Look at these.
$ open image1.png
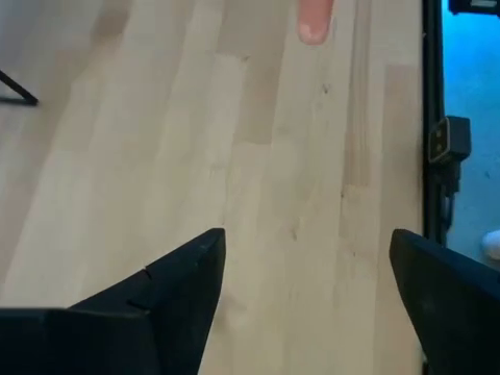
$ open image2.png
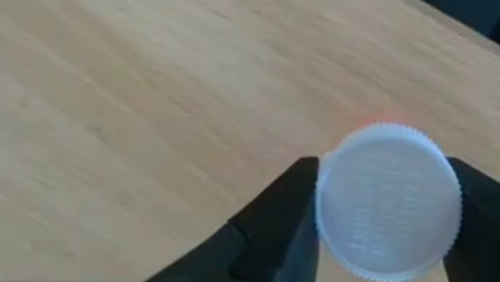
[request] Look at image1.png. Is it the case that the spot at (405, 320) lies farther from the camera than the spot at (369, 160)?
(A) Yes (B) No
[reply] B
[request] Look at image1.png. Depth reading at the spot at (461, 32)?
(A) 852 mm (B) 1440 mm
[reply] B
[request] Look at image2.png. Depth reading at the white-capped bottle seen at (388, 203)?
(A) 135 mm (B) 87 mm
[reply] B
